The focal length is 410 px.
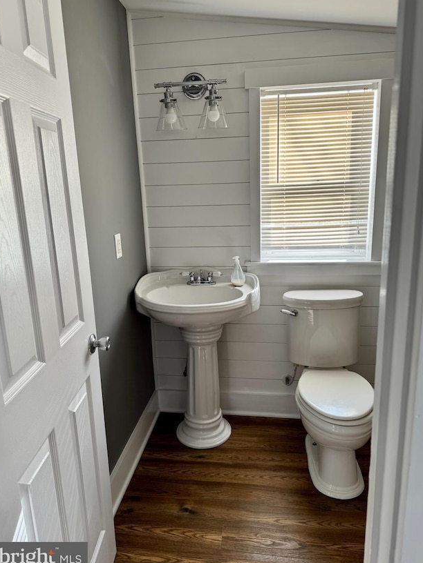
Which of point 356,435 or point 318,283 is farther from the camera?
point 318,283

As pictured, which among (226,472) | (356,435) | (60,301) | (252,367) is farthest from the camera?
(252,367)

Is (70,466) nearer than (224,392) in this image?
Yes

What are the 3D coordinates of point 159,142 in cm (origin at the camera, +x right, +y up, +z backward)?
(-28, 76, -220)

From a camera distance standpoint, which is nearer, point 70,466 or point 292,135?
point 70,466

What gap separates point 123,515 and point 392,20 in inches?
98.8

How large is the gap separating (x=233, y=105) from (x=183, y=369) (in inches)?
60.6

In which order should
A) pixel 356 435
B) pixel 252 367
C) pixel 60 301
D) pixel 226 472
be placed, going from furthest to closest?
pixel 252 367
pixel 226 472
pixel 356 435
pixel 60 301

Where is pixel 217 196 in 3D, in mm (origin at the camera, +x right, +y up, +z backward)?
(33, 467, -2235)

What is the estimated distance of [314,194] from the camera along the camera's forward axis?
222 cm

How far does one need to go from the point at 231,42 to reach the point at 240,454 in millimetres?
2134

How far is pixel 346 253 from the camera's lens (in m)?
2.27

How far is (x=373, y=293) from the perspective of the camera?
2238 mm

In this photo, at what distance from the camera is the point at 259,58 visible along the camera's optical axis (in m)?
2.04

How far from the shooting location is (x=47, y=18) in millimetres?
1037

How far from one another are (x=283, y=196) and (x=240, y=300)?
2.29ft

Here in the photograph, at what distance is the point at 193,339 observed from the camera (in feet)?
7.02

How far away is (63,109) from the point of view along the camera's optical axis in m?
1.14

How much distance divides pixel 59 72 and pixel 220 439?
192 centimetres

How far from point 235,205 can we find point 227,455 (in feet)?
4.43

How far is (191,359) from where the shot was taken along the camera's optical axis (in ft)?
7.21

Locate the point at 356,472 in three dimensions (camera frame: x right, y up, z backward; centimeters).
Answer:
(68, -90, -191)

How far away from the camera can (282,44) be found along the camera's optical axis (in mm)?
2011
